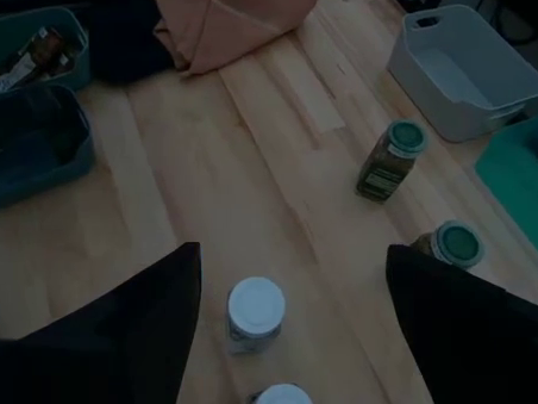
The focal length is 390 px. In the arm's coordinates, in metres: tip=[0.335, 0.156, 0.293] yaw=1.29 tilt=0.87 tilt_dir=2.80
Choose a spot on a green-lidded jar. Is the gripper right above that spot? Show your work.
Green-lidded jar: pixel (401, 143)
Where the gripper would land: (251, 363)
Offset right in the image ≈ 0.149 m
Offset up in the image ≈ 0.204 m
Image right, in the arm's axes = (cos(yaw), sin(yaw)) = (cos(1.29), sin(1.29)) = (0.277, 0.961)
Image up, in the arm's axes = (-sin(yaw), cos(yaw)) = (-0.961, 0.277)
Move = offset right * image right + offset up * image up = 0.149 * (0.277, 0.961) + 0.204 * (-0.961, 0.277) = (-0.155, 0.200) m
Target = tip + move = (0.335, 0.156) + (-0.155, 0.200) = (0.180, 0.356) m
Distance to move = sqrt((-0.155)^2 + 0.200^2) = 0.253 m
Lined up (within 0.02 m)? 0.253 >= 0.02, so no
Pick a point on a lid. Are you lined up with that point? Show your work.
Lid: pixel (256, 297)
Where the gripper would land: (251, 363)
Offset right in the image ≈ -0.002 m
Offset up in the image ≈ 0.039 m
Image right, in the arm's axes = (cos(yaw), sin(yaw)) = (cos(1.29), sin(1.29)) = (0.277, 0.961)
Image up, in the arm's axes = (-sin(yaw), cos(yaw)) = (-0.961, 0.277)
Move = offset right * image right + offset up * image up = -0.002 * (0.277, 0.961) + 0.039 * (-0.961, 0.277) = (-0.038, 0.009) m
Target = tip + move = (0.335, 0.156) + (-0.038, 0.009) = (0.297, 0.165) m
Distance to move = sqrt((-0.038)^2 + 0.009^2) = 0.039 m
Lined up (within 0.02 m)? 0.039 >= 0.02, so no
